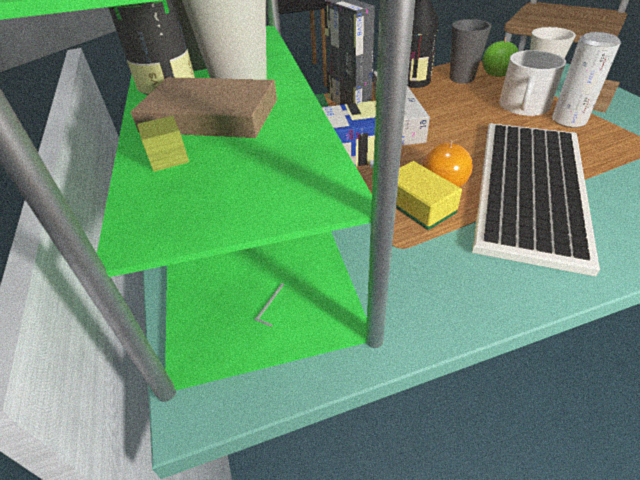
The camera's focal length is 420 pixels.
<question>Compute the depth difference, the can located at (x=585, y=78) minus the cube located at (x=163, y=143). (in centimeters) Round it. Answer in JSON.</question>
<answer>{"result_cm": 28}</answer>
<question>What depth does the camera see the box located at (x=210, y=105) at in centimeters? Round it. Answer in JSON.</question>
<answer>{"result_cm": 40}</answer>
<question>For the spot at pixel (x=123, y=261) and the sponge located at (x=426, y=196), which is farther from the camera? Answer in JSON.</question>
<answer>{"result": "sponge located at (x=426, y=196)"}</answer>
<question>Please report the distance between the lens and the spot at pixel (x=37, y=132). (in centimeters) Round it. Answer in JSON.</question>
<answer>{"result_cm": 234}</answer>
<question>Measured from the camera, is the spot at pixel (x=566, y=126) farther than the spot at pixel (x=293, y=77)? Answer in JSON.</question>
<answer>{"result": true}</answer>
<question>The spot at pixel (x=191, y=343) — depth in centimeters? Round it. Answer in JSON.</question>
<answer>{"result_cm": 42}</answer>
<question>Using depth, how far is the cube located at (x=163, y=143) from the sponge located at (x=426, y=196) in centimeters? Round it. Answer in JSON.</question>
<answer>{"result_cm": 31}</answer>
